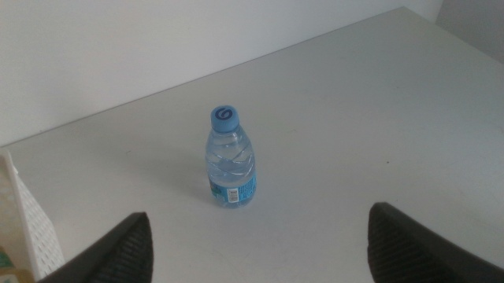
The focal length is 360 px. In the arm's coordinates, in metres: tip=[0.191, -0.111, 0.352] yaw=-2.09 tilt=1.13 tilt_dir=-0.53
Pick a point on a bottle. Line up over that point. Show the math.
Bottle: at (232, 164)
Where the gripper would land: below the image
Gap right in the image: about -0.024 m
Gap up in the image: about 0.218 m
Image right, in the arm's axes = (cos(yaw), sin(yaw)) = (cos(-2.09), sin(-2.09)) = (-0.496, -0.868)
Image up, in the arm's axes = (-sin(yaw), cos(yaw)) = (0.868, -0.496)
Move = gap right * image right + gap up * image up = -0.024 * (-0.496, -0.868) + 0.218 * (0.868, -0.496) = (0.201, -0.087) m
Goal = tip + move = (0.191, -0.111) + (0.201, -0.087) = (0.392, -0.198) m
Distance to move = sqrt(0.201^2 + (-0.087)^2) = 0.219 m
Already lined up (within 0.02 m)? 0.219 >= 0.02, so no
